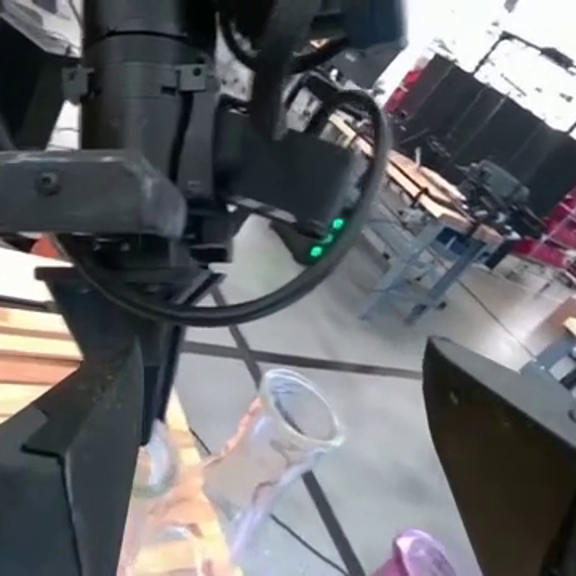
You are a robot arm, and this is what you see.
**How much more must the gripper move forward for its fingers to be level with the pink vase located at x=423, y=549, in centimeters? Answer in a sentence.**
The forward offset of the pink vase located at x=423, y=549 from the gripper's fingertips along the approach axis is 6.4 cm.

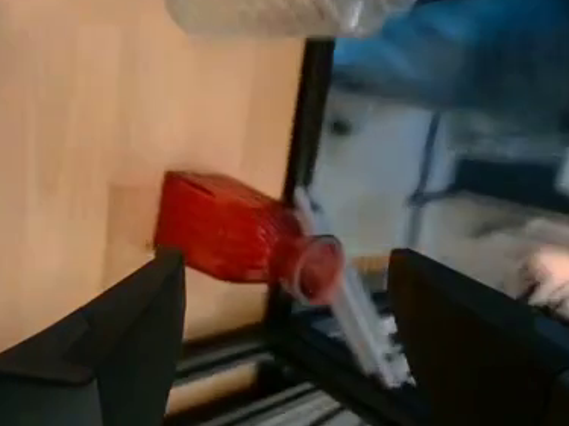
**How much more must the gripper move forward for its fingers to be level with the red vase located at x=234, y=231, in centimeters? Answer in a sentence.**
The forward offset of the red vase located at x=234, y=231 from the gripper's fingertips along the approach axis is 15.1 cm.

